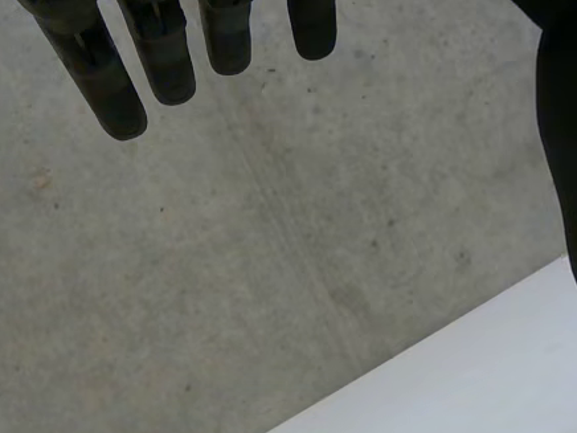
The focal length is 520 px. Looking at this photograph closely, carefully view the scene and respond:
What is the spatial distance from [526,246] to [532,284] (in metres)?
0.080

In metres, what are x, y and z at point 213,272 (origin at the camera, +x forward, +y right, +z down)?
(0.679, -0.096, 0.073)

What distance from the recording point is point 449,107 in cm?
76.6

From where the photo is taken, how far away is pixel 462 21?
0.787 m

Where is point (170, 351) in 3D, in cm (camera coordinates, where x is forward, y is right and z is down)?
(65.7, -14.9, 17.1)

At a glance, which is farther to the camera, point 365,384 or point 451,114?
point 451,114

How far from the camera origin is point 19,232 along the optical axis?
2.118ft

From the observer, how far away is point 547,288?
656mm

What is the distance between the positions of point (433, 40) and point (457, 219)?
26.8 cm

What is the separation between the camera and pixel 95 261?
656mm

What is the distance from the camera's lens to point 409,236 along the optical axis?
28.79 inches

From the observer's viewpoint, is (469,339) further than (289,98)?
No

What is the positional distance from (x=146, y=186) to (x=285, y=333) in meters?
0.260

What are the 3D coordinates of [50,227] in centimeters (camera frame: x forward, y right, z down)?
(65.2, -28.7, 1.4)

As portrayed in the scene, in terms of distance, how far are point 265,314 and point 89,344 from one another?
0.218 meters

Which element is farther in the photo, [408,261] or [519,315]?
[408,261]

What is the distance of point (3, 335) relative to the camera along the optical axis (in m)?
0.628

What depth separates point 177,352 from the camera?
2.161 ft

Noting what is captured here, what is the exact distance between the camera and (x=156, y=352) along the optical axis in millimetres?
655

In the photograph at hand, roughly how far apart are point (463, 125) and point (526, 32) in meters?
0.193

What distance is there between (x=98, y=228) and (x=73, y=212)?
0.114 ft
